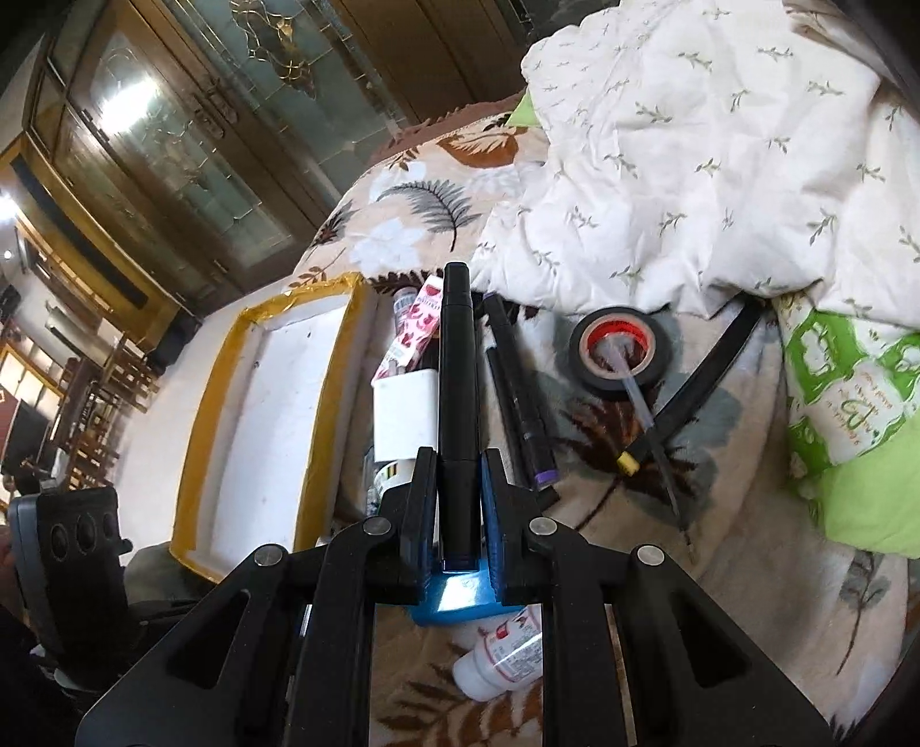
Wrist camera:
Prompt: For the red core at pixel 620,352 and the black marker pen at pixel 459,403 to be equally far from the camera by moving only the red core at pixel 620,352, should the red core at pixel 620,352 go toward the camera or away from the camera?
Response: toward the camera

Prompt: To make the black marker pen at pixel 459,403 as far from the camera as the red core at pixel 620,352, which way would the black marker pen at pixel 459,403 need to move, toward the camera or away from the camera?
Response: away from the camera

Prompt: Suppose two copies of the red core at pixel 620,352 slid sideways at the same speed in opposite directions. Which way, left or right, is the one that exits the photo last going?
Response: left

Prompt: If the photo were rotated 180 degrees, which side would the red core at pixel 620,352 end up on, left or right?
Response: left

